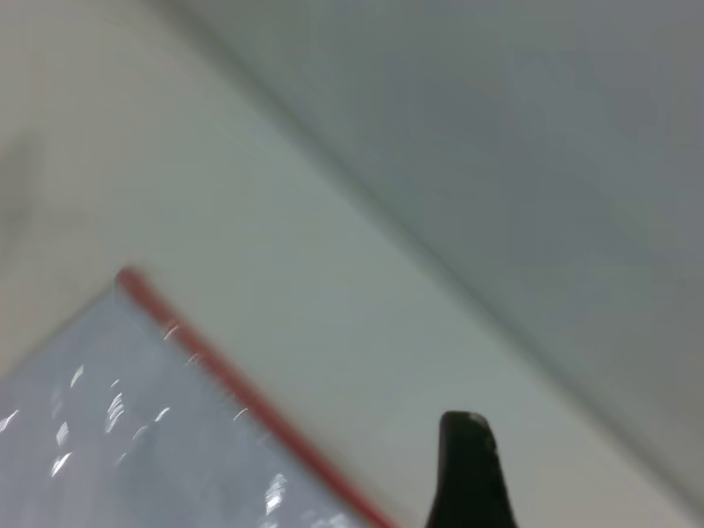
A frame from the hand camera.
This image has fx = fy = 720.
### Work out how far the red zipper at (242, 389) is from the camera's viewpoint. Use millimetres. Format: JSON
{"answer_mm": 590}

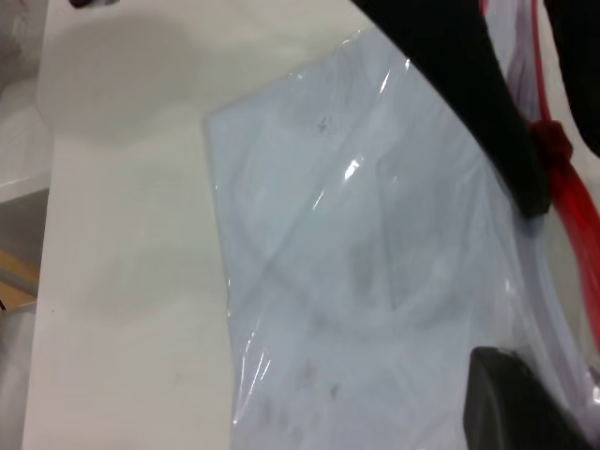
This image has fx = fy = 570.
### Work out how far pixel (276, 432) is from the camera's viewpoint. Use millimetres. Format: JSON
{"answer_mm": 292}

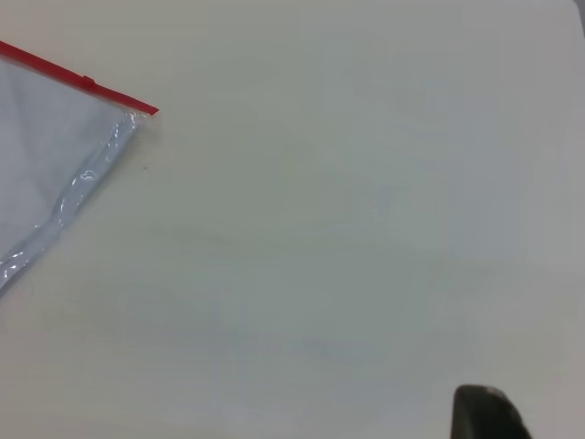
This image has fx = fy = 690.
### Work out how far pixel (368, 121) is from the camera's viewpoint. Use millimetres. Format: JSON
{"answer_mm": 619}

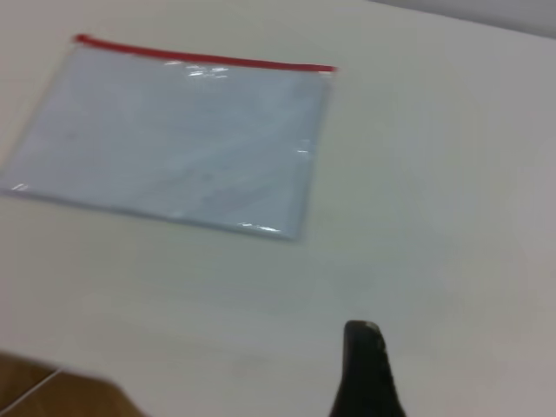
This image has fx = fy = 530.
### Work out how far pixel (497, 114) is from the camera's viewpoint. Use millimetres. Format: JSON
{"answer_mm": 628}

